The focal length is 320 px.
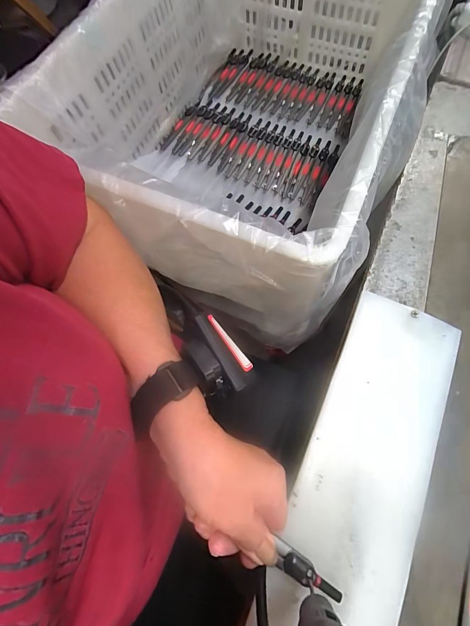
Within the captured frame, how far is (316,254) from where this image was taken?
22.3 cm

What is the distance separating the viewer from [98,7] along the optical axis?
33.7cm

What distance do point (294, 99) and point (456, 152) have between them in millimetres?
281

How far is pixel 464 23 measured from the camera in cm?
38.4

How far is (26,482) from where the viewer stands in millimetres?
163

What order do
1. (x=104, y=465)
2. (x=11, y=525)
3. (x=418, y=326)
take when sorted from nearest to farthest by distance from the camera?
(x=11, y=525) → (x=104, y=465) → (x=418, y=326)

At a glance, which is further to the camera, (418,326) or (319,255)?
(418,326)

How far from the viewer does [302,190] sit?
1.484 feet

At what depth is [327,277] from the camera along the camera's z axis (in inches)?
9.92

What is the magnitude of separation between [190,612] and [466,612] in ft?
0.800

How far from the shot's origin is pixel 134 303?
252 mm

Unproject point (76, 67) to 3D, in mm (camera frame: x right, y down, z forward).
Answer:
(-171, -269, 341)

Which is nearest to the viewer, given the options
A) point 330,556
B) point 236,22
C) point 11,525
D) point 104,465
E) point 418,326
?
point 11,525

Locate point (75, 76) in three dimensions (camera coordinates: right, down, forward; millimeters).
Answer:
(-173, -260, 343)

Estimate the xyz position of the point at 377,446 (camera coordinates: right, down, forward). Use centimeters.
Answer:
(11.7, 10.7, 26.4)

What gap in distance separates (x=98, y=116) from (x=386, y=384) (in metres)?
0.440

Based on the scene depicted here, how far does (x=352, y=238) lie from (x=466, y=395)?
177 mm

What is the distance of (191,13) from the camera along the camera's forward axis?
0.444 metres

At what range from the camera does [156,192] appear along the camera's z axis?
253 millimetres

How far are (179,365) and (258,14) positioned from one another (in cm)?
59.0

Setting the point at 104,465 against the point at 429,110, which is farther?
the point at 429,110

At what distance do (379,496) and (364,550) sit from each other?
0.037m

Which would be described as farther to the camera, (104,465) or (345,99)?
(345,99)
